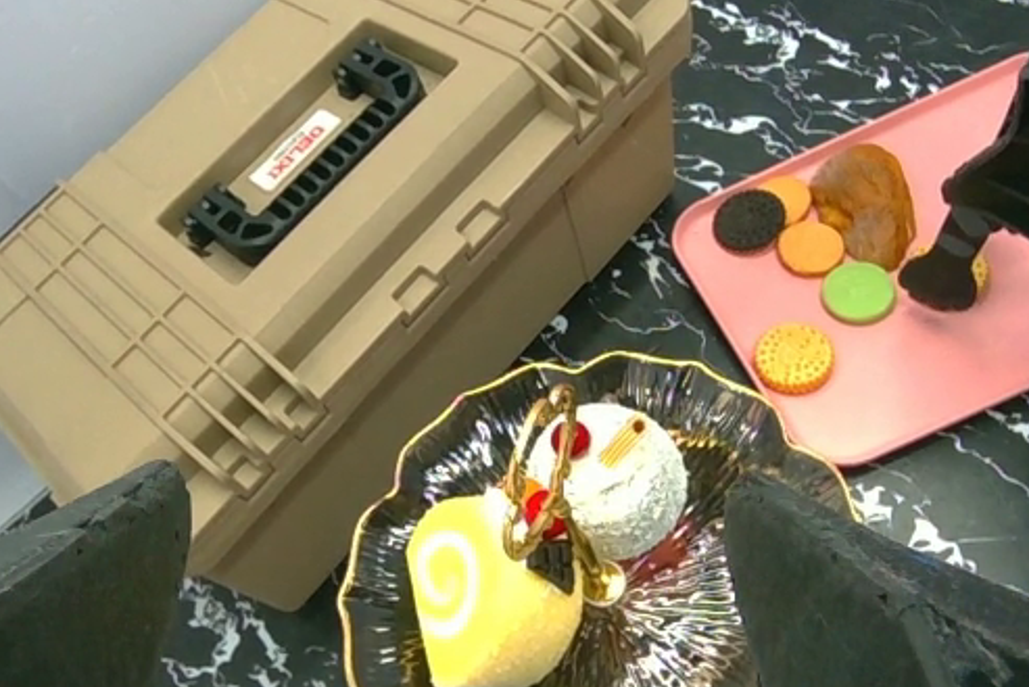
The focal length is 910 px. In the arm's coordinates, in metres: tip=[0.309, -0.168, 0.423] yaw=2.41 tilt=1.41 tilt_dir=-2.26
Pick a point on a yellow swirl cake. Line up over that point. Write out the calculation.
Yellow swirl cake: pixel (499, 614)
Spot straight below the gripper: (590, 681)
Gap right in the image ≈ -0.021 m
Gap up in the image ≈ 0.012 m
Image right, in the arm's axes = (cos(yaw), sin(yaw)) = (cos(2.41), sin(2.41)) = (-0.744, 0.668)
Image up, in the arm's axes = (-sin(yaw), cos(yaw)) = (-0.668, -0.744)
Move = gap right × image right + gap up × image up = -0.021 × (-0.744, 0.668) + 0.012 × (-0.668, -0.744) = (0.008, -0.023) m
New position = tip + move = (0.309, -0.168) + (0.008, -0.023) = (0.317, -0.191) m
Distance to move = √(0.008² + (-0.023)²) = 0.024 m
Lined up to begin with (within 0.02 m)? 0.024 ≥ 0.02, so no
